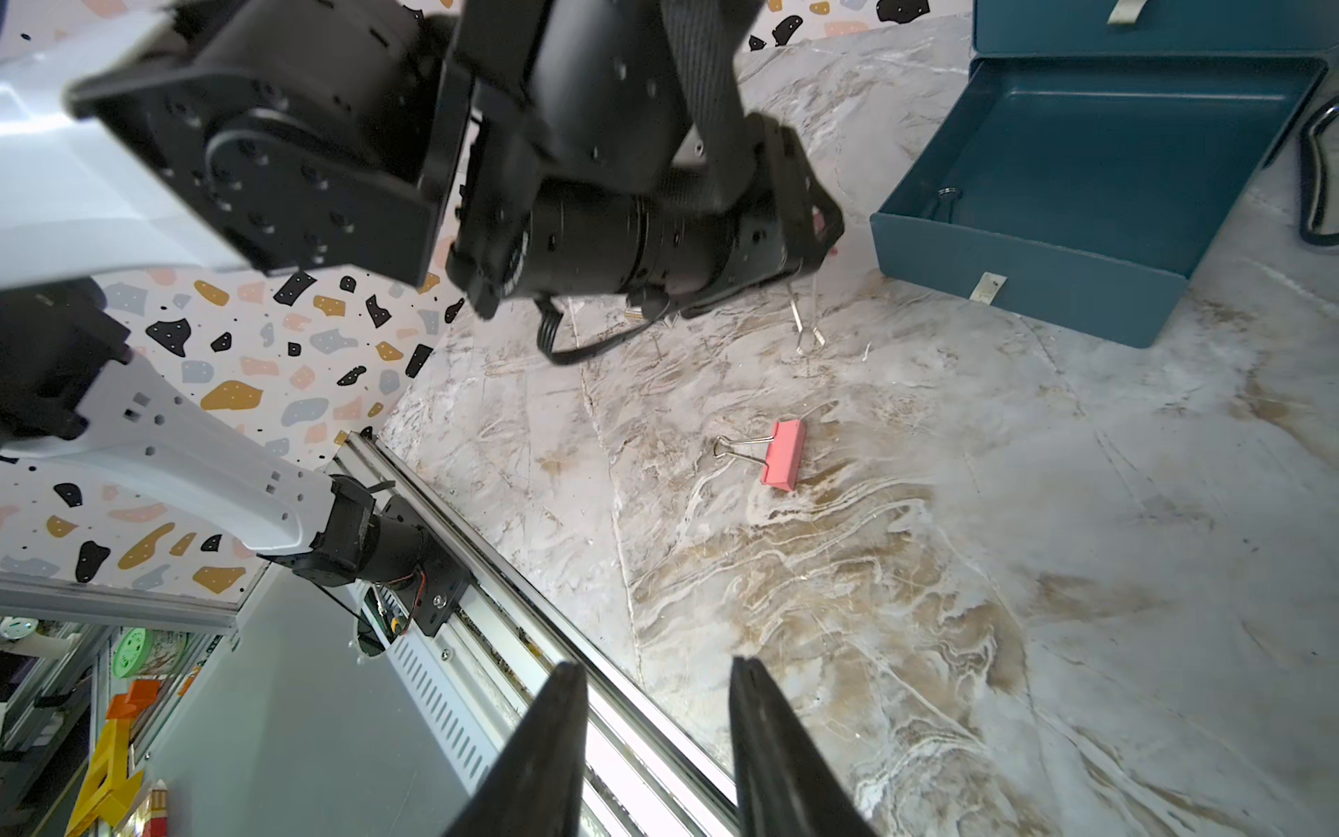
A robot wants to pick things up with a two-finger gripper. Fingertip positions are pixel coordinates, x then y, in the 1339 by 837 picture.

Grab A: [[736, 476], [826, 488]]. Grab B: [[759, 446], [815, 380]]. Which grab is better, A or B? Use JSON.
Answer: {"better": "A", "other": "slips"}

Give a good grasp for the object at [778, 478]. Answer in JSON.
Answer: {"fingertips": [[755, 489], [814, 422]]}

